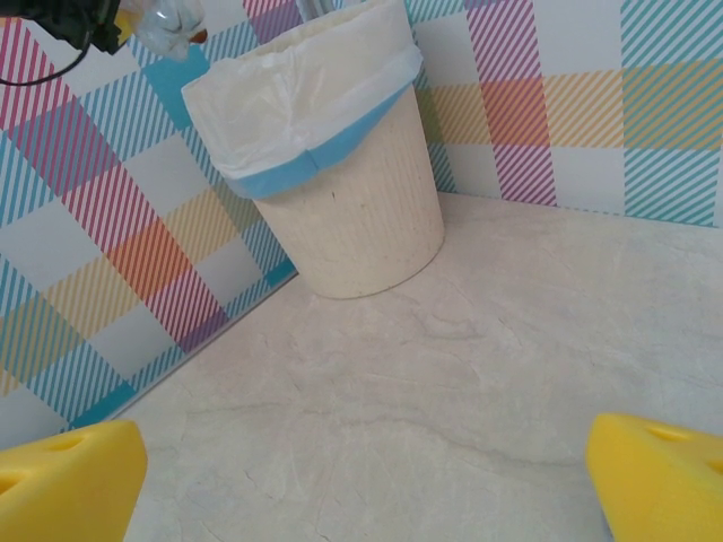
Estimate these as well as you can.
Assess if the spot at (209,232) is at a larger distance from the camera than the tabletop at (452,373). Write 1 for yes and 0 for no.
1

Is the spot at (542,202) more than 51 inches from where the picture was taken? Write 1 for yes and 0 for no.
0

Depth of the spot at (262,317) from the viewer?
Approximately 24.6 inches

For this image, determine the depth of the spot at (334,253).
Approximately 21.0 inches

ok so the spot at (638,193) and the spot at (384,63), which one is further away from the camera in this shot
The spot at (638,193)

